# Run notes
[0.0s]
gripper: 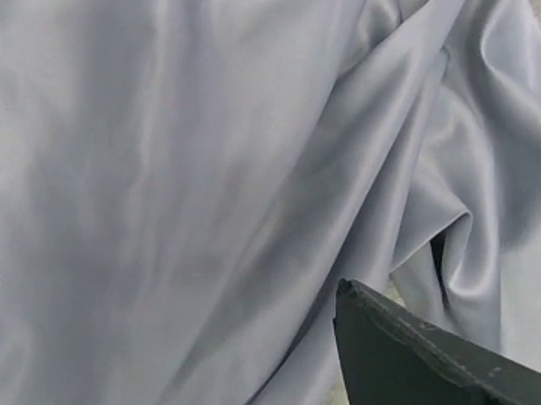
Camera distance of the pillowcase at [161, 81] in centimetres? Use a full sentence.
The distance from the camera to the pillowcase at [161, 81] is 23.3 cm.
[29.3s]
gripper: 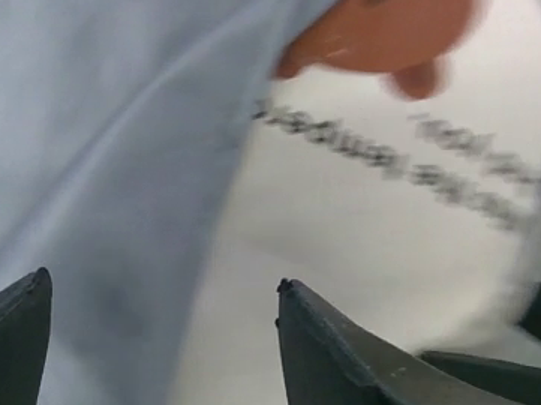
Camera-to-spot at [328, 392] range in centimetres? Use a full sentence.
The range from the camera to the spot at [328, 392] is 10.0 cm.
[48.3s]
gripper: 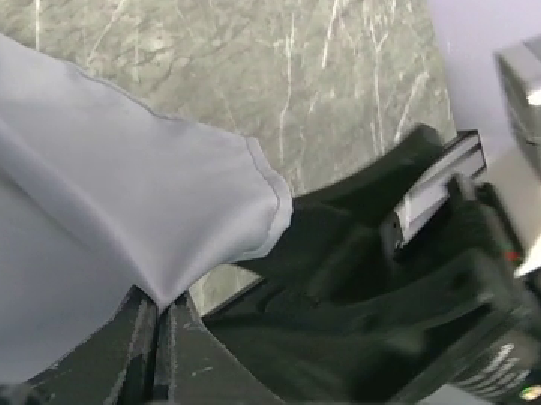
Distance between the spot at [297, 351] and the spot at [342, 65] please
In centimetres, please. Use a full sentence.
The distance of the spot at [297, 351] from the spot at [342, 65] is about 40.5 cm.
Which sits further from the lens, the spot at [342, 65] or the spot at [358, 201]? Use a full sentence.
Between the spot at [358, 201] and the spot at [342, 65], the object deeper in the scene is the spot at [342, 65].
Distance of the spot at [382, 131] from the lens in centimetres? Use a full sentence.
Looking through the camera, the spot at [382, 131] is about 62.2 cm away.
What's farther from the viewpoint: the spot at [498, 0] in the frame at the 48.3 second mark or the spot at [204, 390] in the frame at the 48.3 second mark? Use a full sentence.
In terms of distance to the camera, between the spot at [498, 0] in the frame at the 48.3 second mark and the spot at [204, 390] in the frame at the 48.3 second mark the larger belongs to the spot at [498, 0] in the frame at the 48.3 second mark.
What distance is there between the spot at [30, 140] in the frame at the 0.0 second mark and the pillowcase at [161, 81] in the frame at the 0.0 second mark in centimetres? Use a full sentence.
A string stretched from the spot at [30, 140] in the frame at the 0.0 second mark to the pillowcase at [161, 81] in the frame at the 0.0 second mark would measure 5.8 cm.
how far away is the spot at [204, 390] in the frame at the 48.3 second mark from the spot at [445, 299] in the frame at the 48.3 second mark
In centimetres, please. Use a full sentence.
The 3D distance between the spot at [445, 299] in the frame at the 48.3 second mark and the spot at [204, 390] in the frame at the 48.3 second mark comes to 14.1 cm.
